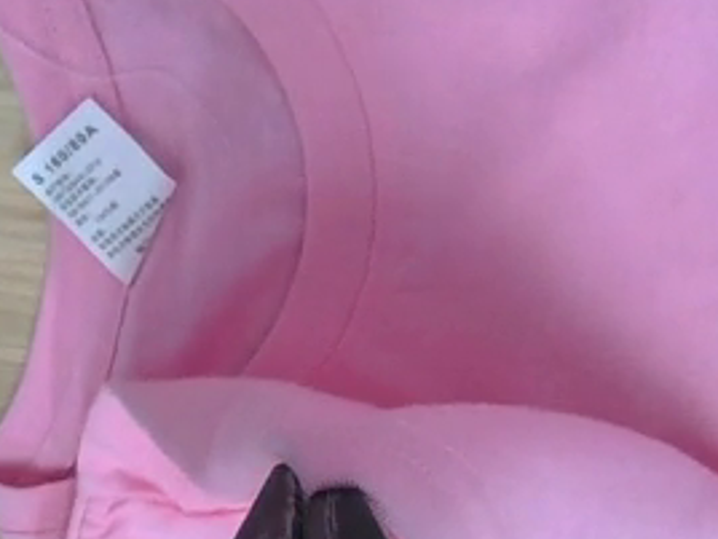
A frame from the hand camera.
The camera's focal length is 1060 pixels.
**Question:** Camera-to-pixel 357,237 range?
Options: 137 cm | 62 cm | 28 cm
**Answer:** 28 cm

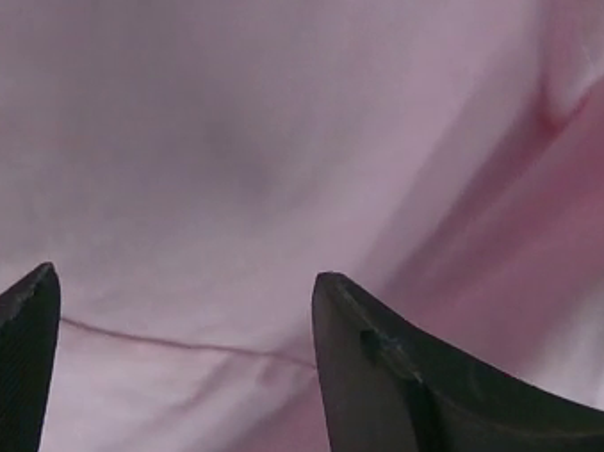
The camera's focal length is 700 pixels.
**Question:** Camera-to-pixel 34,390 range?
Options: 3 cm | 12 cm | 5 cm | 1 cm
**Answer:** 12 cm

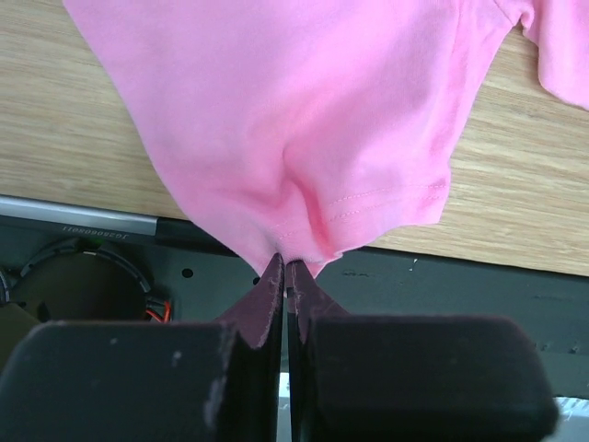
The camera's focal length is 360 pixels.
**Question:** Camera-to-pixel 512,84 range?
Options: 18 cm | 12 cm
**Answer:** 18 cm

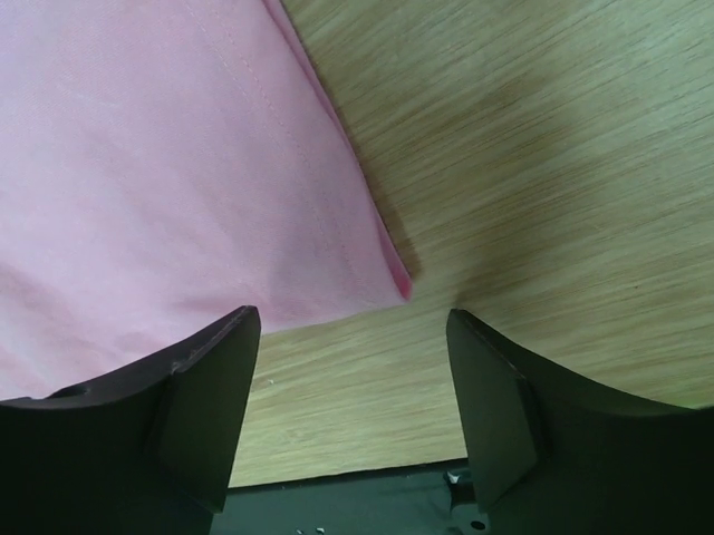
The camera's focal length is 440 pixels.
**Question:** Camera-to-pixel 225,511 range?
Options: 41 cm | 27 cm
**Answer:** 27 cm

